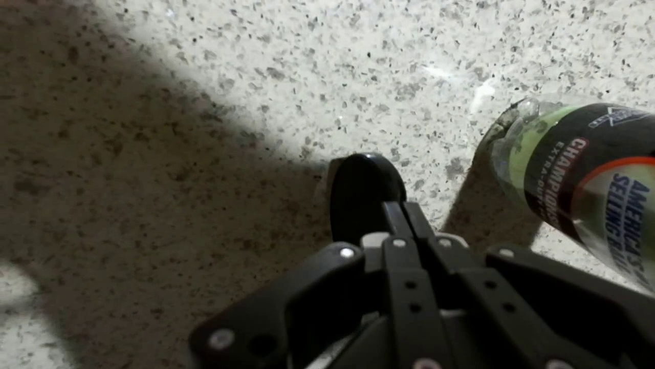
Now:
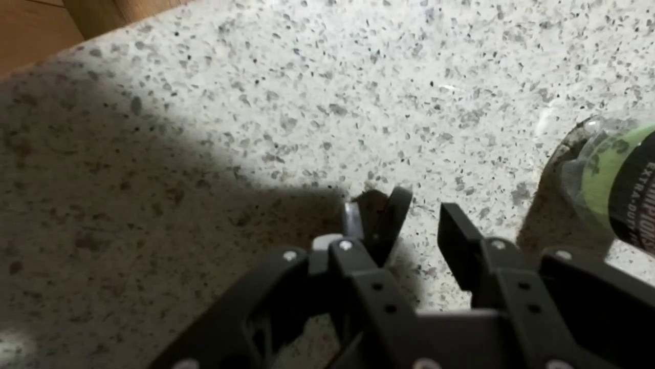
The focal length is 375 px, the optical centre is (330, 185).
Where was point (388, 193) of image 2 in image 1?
[325, 160]
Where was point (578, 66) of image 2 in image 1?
[514, 48]
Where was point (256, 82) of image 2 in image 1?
[193, 40]
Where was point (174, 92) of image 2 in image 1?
[111, 44]
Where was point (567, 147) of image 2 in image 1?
[501, 127]
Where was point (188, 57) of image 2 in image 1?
[125, 10]
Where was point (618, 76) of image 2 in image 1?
[552, 60]
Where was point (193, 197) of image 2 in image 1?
[132, 149]
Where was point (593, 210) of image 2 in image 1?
[515, 188]
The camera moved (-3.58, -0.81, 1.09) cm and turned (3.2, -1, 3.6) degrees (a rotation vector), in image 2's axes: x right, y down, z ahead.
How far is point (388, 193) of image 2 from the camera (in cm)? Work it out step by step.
Same point in image 1: (325, 160)
Lens distortion: small
With the camera's turn undone = (325, 160) rotated by (-3.2, 1, -3.6) degrees = (331, 181)
Disparity in x = 331 - 388 = -57 px
Pixels from centre = 331 - 330 = 1 px
Depth = (focal length × move right - pixels from centre × move ahead) / disparity = (375 × (-3.58) - 1 × 1.09) / (-57) = (-1342.5 - 1.09) / (-57) = -1343.59 / (-57) = 23.6 cm
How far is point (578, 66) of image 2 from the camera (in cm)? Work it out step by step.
Same point in image 1: (514, 48)
Lens distortion: small
With the camera's turn undone = (514, 48) rotated by (-3.2, 1, -3.6) degrees = (510, 59)
Disparity in x = 510 - 578 = -68 px
Pixels from centre = 510 - 330 = 180 px
Depth = (focal length × move right - pixels from centre × move ahead) / disparity = (375 × (-3.58) - 180 × 1.09) / (-68) = (-1342.5 - 196.2) / (-68) = -1538.7 / (-68) = 22.6 cm
